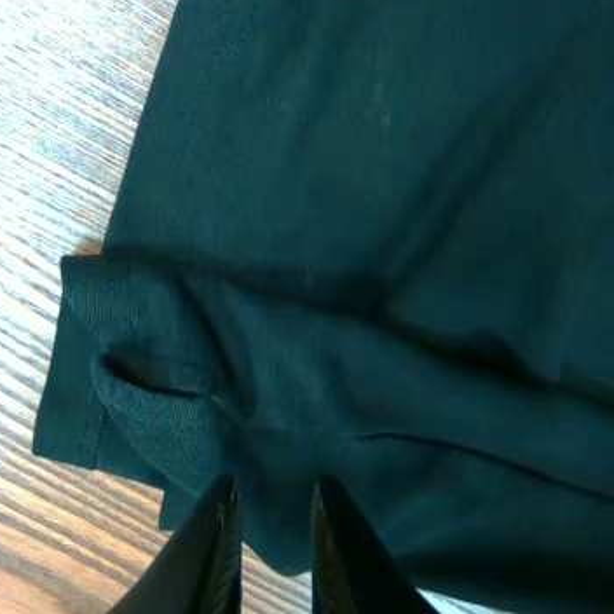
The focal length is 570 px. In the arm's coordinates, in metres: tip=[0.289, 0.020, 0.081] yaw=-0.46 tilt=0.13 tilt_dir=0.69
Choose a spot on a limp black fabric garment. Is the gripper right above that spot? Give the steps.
Limp black fabric garment: pixel (457, 290)
Going straight down, the gripper lands at: (264, 313)
Offset right in the picture ≈ 0.063 m
Offset up in the picture ≈ 0.006 m
Picture right, in the arm's axes = (cos(yaw), sin(yaw)) = (cos(-0.46), sin(-0.46)) = (0.896, -0.444)
Picture up, in the arm's axes = (-sin(yaw), cos(yaw)) = (0.444, 0.896)
Move = offset right × picture right + offset up × picture up = 0.063 × (0.896, -0.444) + 0.006 × (0.444, 0.896) = (0.059, -0.023) m
Target = tip + move = (0.289, 0.020) + (0.059, -0.023) = (0.348, -0.003) m
Length of the move = √(0.059² + (-0.023)²) = 0.063 m
Lined up (within 0.02 m)? 0.063 ≥ 0.02, so no
